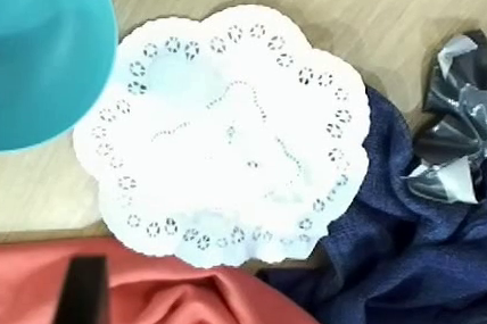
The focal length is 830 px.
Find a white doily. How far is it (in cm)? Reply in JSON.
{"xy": [227, 124], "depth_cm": 65.7}
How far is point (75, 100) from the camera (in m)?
0.583
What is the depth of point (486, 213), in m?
0.693
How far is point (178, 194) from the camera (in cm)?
68.4
